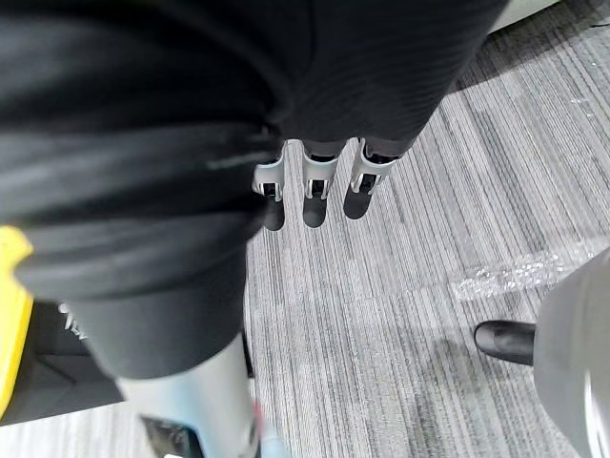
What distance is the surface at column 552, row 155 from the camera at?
0.515 metres.
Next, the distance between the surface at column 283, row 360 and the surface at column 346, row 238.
0.302 metres.
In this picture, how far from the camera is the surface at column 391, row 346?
0.549 metres.
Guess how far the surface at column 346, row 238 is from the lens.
0.645 metres.
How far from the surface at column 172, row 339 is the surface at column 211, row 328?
0.008 metres.
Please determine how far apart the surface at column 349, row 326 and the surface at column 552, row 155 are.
0.488 metres.
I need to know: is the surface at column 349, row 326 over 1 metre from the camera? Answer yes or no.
No.
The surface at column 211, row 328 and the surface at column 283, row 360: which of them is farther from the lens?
The surface at column 283, row 360.
